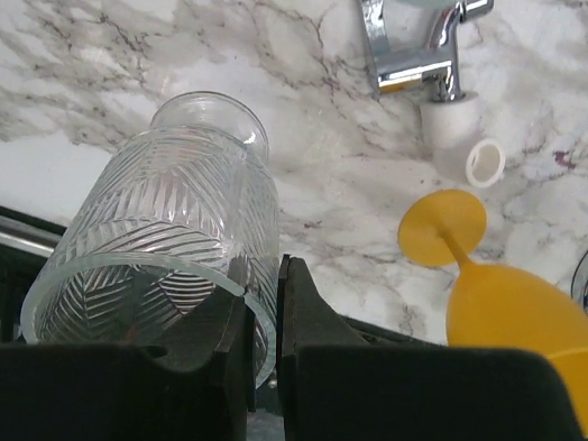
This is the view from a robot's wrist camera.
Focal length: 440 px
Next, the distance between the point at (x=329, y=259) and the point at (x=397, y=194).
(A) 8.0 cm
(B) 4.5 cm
A
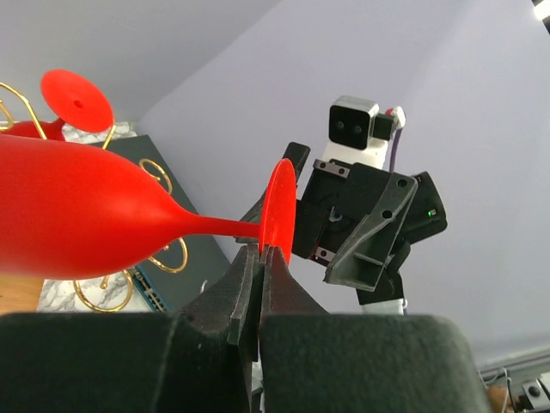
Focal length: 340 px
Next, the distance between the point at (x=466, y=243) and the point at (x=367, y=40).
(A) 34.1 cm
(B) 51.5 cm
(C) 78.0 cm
B
